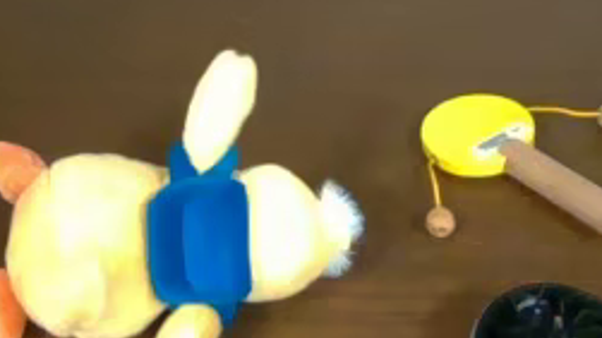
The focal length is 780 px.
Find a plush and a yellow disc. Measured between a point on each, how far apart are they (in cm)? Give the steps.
Plush: pixel (193, 238), depth ≈ 26.1 cm
Yellow disc: pixel (468, 118), depth ≈ 34.8 cm
Gap across the image ≈ 11.4 cm
Depth gap = 34.8 - 26.1 = 8.7 cm
Total distance = √(gap across the image² + depth gap²) = √(11.4² + 8.7²) = 14.3 cm
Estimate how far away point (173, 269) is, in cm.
26.2
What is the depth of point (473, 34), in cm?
42.4
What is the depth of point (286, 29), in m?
0.452
